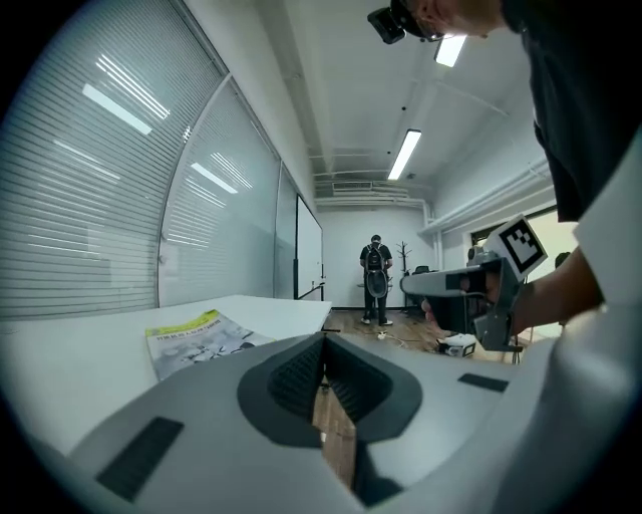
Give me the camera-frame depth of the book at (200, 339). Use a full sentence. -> Looking through the camera, the book at (200, 339) is about 21 cm away.
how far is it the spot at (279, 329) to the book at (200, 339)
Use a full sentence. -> As the crow flies, the spot at (279, 329) to the book at (200, 339) is 21 cm.
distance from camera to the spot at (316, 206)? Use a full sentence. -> The z-distance from the camera to the spot at (316, 206) is 351 cm.
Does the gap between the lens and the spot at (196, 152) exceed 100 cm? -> no
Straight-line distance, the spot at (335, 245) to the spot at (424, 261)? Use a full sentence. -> The vector from the spot at (335, 245) to the spot at (424, 261) has a length of 216 cm.
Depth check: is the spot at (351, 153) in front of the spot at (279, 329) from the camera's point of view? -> no
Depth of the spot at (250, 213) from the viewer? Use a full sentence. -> From the viewpoint of this photo, the spot at (250, 213) is 105 cm away.
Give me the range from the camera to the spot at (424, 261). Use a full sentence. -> In this image, the depth of the spot at (424, 261) is roughly 316 cm.
